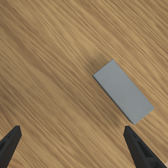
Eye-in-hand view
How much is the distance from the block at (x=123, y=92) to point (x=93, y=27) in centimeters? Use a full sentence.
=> The Euclidean distance from the block at (x=123, y=92) to point (x=93, y=27) measures 8 centimetres.
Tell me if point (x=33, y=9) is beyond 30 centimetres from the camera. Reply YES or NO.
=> NO.
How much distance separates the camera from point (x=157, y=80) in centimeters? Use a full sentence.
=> The distance between the camera and point (x=157, y=80) comes out to 15 centimetres.
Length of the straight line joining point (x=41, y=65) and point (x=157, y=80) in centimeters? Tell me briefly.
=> Straight-line distance, point (x=41, y=65) to point (x=157, y=80): 14 centimetres.
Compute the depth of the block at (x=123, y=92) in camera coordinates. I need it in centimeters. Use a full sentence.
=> The distance between the lens and the block at (x=123, y=92) is 13 centimetres.
